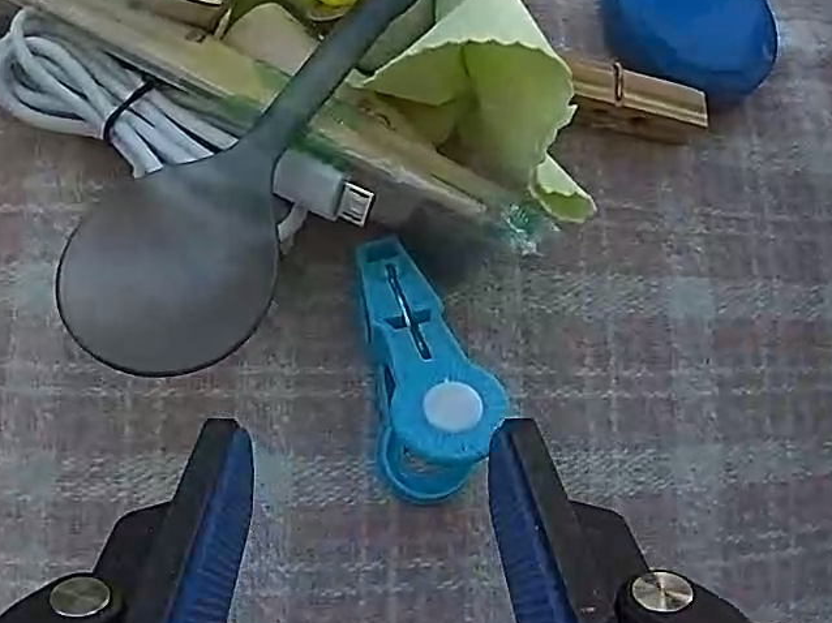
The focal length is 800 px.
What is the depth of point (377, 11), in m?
0.150
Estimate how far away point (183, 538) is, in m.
0.089
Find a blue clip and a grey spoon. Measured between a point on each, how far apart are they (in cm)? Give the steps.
Blue clip: at (438, 408), depth: about 13.2 cm
Grey spoon: at (171, 261), depth: about 12.9 cm
Offset across the image: about 5.1 cm
Depth offset = 13.2 - 12.9 = 0.3 cm
Total distance = sqrt(offset across the image^2 + depth offset^2) = sqrt(5.1^2 + 0.3^2) = 5.1 cm
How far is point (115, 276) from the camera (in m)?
0.126
